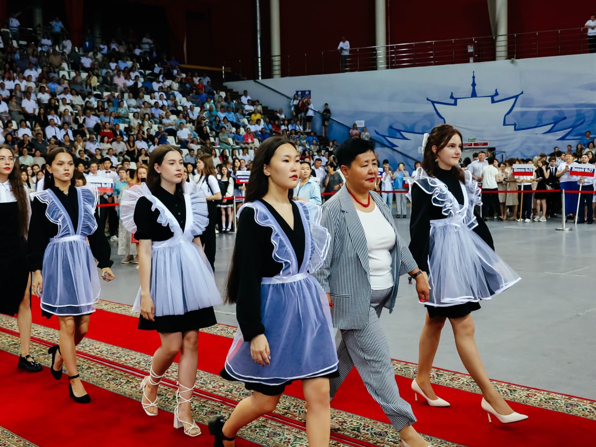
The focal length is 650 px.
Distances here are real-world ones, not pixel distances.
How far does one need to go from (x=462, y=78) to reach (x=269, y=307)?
18.9 meters

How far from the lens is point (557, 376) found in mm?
4132

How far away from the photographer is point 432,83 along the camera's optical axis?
20659mm

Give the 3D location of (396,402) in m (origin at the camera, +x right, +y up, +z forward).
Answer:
(0.45, -0.81, 2.97)

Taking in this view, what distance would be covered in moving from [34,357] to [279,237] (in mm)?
3127

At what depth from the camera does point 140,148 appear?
1547 centimetres

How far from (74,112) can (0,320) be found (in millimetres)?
10563

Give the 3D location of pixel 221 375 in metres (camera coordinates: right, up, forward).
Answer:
(-0.32, -0.65, 2.75)

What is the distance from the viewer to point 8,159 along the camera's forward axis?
4654mm

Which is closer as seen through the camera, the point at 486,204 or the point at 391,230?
the point at 391,230

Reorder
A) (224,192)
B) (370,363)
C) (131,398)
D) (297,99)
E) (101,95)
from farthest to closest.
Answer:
(297,99) → (101,95) → (224,192) → (131,398) → (370,363)

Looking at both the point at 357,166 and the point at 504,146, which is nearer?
the point at 357,166

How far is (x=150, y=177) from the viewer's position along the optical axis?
3.66 meters

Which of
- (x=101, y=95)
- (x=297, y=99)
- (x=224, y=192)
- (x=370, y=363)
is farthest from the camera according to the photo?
(x=297, y=99)

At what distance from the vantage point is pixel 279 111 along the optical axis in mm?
22148

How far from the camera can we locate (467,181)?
12.4ft

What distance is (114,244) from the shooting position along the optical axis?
12.4 metres

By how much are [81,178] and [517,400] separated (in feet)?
11.9

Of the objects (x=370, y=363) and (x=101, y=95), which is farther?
(x=101, y=95)

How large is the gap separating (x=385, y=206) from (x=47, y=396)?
8.10ft

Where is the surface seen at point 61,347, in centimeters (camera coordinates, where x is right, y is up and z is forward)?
(-147, -77, 402)

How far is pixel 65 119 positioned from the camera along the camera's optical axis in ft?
49.6

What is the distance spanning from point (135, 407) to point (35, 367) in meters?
1.18
